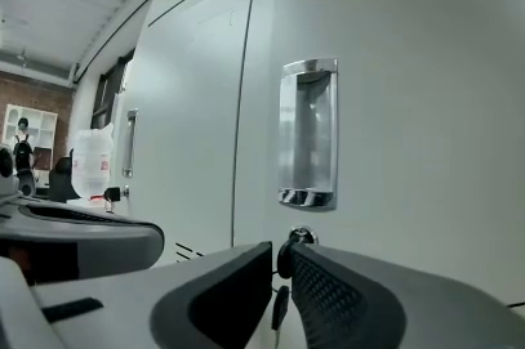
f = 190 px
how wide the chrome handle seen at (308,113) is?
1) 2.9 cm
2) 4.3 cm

2

